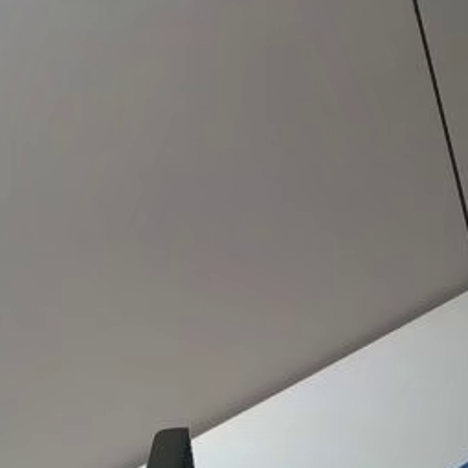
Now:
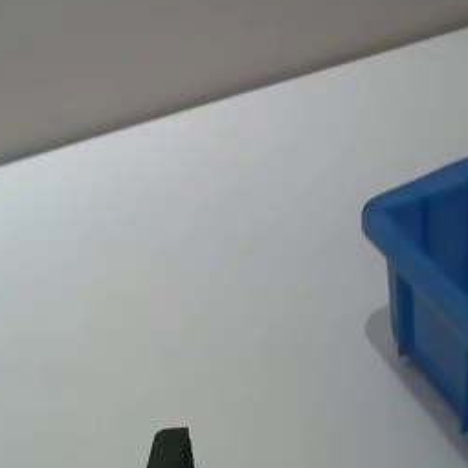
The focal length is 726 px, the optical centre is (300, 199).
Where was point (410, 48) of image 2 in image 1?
[388, 337]
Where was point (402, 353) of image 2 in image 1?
out of view
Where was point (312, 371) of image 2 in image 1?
out of view
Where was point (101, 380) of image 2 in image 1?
out of view
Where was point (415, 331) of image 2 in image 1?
out of view
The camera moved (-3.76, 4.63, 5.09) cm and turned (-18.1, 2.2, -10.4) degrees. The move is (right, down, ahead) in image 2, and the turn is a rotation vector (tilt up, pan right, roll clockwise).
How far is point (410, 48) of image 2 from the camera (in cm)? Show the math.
Match in image 1: (388, 337)
Lens distortion: small
Without the rotation = (388, 337) rotated by (18.1, -2.2, 10.4) degrees = (354, 118)
Parallax in y = 118 − 48 = 70 px
Pixels from centre = 118 − 199 = -81 px
Depth = (focal length × move down − pixels from centre × move ahead) ÷ parallax = (726 × 4.63 − (-81) × 5.09) ÷ 70 = (3361.38 − (-412.29)) ÷ 70 = 3773.67 ÷ 70 = 53.9 cm
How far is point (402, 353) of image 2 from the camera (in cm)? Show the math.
Match in image 1: out of view, so can't triangulate
Depth ≈ 30.5 cm
